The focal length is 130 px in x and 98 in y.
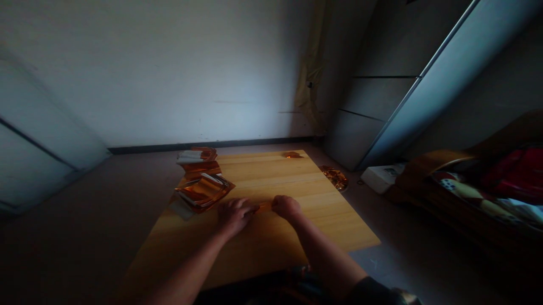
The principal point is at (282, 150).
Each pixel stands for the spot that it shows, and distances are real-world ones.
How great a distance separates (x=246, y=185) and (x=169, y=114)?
161.6 cm

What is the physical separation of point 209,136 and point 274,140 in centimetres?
86.8

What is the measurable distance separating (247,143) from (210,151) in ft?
4.220

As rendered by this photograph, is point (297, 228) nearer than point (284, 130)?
Yes

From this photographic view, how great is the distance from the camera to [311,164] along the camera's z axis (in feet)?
2.260

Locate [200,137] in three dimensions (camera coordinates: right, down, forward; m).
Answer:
(-1.005, -0.218, 1.646)

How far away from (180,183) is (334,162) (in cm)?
144.2

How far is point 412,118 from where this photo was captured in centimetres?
98.9

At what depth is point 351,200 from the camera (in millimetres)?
1283

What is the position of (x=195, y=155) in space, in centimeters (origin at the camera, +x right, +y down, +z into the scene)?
(-36.6, 2.4, 56.7)

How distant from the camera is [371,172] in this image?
122.6cm

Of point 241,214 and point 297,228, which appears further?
point 241,214

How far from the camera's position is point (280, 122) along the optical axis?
5.693ft

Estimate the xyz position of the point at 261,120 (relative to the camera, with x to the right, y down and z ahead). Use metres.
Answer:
(-0.255, -0.499, 1.663)

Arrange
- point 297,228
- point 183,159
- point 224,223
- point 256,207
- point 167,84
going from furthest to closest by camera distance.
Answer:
point 167,84 > point 183,159 > point 256,207 > point 224,223 > point 297,228

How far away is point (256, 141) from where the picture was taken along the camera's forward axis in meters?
1.926

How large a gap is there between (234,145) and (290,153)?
4.572 feet

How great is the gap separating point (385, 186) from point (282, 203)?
1120 mm

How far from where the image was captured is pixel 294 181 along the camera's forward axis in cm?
57.3

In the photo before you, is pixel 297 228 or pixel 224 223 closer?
pixel 297 228

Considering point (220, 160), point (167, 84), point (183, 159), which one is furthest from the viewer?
point (167, 84)

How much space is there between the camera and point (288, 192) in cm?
51.0

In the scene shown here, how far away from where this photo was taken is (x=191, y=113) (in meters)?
1.503
